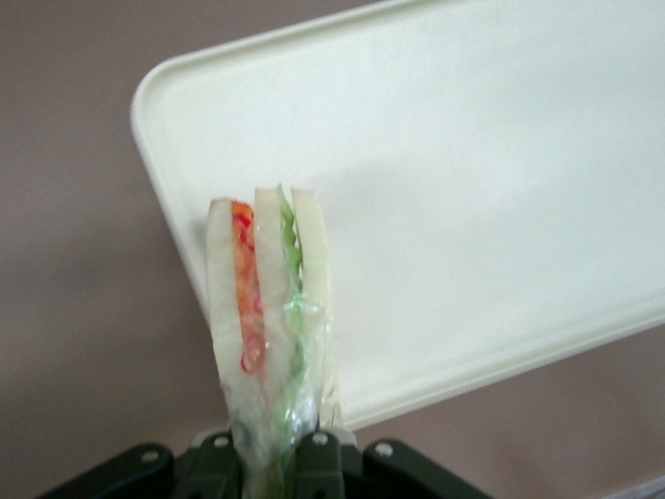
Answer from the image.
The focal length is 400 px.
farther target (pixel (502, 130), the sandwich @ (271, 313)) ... Pixel (502, 130)
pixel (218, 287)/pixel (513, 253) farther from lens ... Pixel (513, 253)
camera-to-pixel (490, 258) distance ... 29.1 cm
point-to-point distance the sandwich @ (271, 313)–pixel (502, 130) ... 21.7 cm
